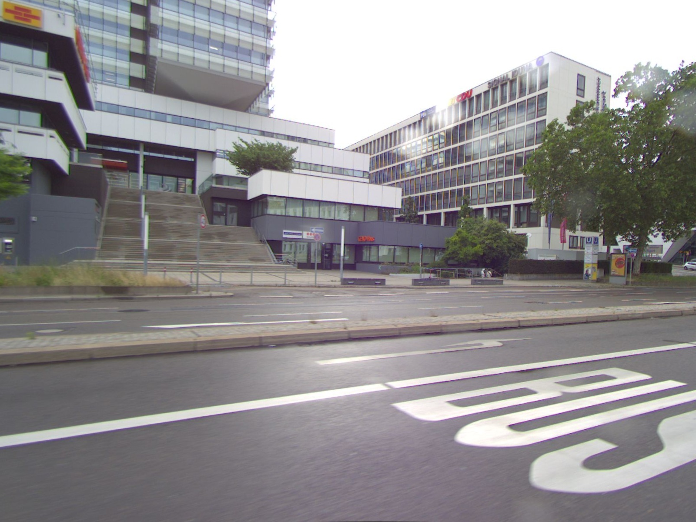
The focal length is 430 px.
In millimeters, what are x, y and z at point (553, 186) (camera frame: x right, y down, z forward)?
(17621, -6111, 35536)

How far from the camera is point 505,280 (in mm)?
31458

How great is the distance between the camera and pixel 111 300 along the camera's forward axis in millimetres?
16377

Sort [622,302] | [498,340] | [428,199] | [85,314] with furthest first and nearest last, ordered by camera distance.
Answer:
[428,199] → [622,302] → [85,314] → [498,340]

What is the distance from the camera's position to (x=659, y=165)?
1242 inches

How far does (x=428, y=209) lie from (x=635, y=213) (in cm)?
4335

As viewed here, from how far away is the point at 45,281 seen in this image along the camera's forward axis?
1656 centimetres

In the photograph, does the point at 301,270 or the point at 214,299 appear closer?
the point at 214,299

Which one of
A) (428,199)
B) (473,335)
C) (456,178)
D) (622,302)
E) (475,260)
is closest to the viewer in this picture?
(473,335)

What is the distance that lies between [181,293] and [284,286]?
576 cm

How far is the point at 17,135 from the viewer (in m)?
32.0

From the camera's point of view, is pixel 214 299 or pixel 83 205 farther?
pixel 83 205

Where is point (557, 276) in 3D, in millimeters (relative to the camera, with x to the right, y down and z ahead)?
(19131, 1309, 37857)

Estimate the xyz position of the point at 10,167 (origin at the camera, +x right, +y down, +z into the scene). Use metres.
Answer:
(-13.42, -3.60, 18.15)

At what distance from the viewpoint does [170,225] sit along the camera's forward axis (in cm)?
4272

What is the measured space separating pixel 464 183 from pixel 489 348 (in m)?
61.6

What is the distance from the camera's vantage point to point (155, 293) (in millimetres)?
17635

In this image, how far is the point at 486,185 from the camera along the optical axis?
61833 mm

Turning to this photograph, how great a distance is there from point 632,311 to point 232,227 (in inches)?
1544

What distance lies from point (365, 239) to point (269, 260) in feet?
35.0

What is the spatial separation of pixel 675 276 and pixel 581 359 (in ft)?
125

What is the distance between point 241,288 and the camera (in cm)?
2085

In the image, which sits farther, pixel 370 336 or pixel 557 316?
pixel 557 316
